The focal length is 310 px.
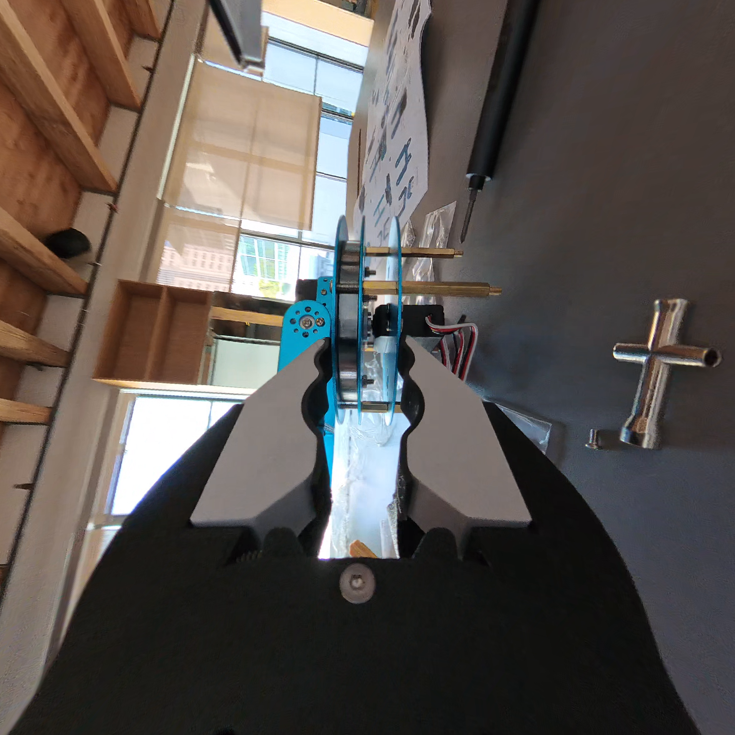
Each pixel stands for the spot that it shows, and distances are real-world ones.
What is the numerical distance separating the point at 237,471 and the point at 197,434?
3713mm

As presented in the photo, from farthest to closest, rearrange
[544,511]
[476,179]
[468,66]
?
[468,66] → [476,179] → [544,511]

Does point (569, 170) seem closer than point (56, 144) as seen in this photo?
Yes

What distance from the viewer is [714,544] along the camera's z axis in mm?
85

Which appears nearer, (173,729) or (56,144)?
(173,729)

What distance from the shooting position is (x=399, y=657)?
0.042 meters

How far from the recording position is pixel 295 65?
4928 mm

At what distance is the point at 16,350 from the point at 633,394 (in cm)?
357.9

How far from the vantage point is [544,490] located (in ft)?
0.224

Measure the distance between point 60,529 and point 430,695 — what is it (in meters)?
3.791

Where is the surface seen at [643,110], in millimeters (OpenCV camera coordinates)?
(99, -92, 112)

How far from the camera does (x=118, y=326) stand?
289.7 centimetres

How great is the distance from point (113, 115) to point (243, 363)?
3202 millimetres

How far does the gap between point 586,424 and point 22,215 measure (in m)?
4.063

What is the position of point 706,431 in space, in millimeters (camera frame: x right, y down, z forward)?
(96, 18, 88)

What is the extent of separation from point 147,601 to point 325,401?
0.221ft

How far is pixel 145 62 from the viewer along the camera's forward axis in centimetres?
386.0

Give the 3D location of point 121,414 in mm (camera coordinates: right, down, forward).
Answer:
(-2347, 444, 2951)

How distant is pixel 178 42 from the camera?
3947 millimetres

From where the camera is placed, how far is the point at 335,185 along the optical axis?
180.29 inches

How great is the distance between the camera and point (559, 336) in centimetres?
13.9

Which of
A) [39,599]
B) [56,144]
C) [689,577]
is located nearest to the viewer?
[689,577]

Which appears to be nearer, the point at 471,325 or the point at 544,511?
the point at 544,511
